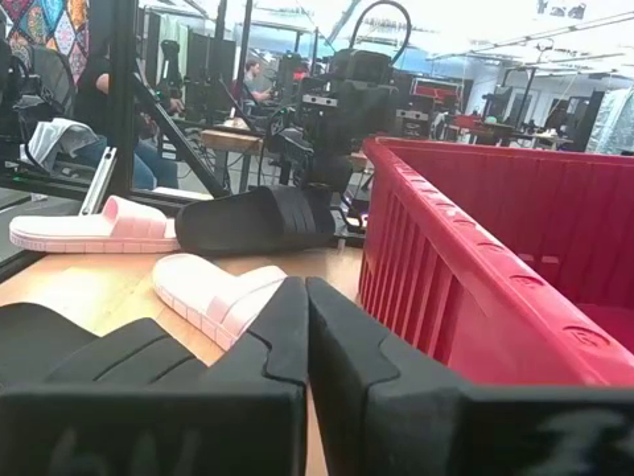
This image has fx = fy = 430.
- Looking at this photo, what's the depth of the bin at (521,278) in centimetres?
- Around 13.7 centimeters
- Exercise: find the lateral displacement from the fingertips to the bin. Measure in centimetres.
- 7.3 centimeters right
